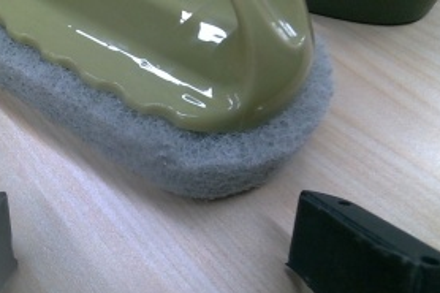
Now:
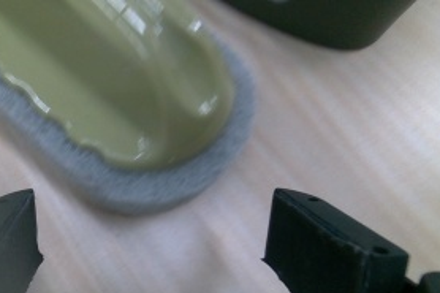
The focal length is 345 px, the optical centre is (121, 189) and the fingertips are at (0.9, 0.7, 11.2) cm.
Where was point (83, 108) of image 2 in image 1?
[142, 70]
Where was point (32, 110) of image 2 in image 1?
[81, 82]
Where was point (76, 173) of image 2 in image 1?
[142, 143]
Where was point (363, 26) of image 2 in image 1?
out of view
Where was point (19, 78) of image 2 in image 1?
[64, 55]
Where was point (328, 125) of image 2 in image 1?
[408, 94]
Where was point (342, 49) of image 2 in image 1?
[393, 24]
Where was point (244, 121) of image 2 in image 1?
[324, 77]
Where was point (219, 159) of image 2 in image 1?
[308, 114]
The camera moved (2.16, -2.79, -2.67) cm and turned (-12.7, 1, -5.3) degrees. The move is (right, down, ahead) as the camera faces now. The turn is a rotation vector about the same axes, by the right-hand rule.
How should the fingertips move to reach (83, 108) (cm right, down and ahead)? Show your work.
Same point in image 1: (142, 70)
Lens distortion: small
Without the rotation = (142, 70) rotated by (12.7, -1, 5.3) degrees = (154, -21)
Disparity in y = -21 − 108 = -129 px
Pixels from centre = -21 − 189 = -210 px
Depth = (focal length × move down − pixels from centre × move ahead) / disparity = (345 × (-2.79) − (-210) × (-2.67)) / (-129) = (-962.55 − 560.7) / (-129) = -1523.25 / (-129) = 11.8 cm
Right of the camera = (x − centre x) × depth / focal length = (83 − 121) × 11.8 / 345 = -1.3 cm
Down from the camera = (y − centre y) × depth / focal length = (108 − 189) × 11.8 / 345 = -2.8 cm
Offset = (right, down, depth) − fingertips = (-1.3, -2.8, 11.8) − (0.9, 0.7, 11.2) = (-2.2, -3.5, 0.6) cm
Between the fingers? no
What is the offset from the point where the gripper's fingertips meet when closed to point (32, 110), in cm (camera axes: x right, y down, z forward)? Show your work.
Same point in image 1: (81, 82)
Lens distortion: small
Without the rotation = (81, 82) rotated by (12.7, -1, 5.3) degrees = (85, -14)
Disparity in y = -14 − 110 = -124 px
Pixels from centre = -14 − 189 = -203 px
Depth = (focal length × move down − pixels from centre × move ahead) / disparity = (345 × (-2.79) − (-203) × (-2.67)) / (-124) = (-962.55 − 542.01) / (-124) = -1504.56 / (-124) = 12.1 cm
Right of the camera = (x − centre x) × depth / focal length = (32 − 121) × 12.1 / 345 = -3.1 cm
Down from the camera = (y − centre y) × depth / focal length = (110 − 189) × 12.1 / 345 = -2.8 cm
Offset = (right, down, depth) − fingertips = (-3.1, -2.8, 12.1) − (0.9, 0.7, 11.2) = (-4.0, -3.5, 0.9) cm
Between the fingers? no
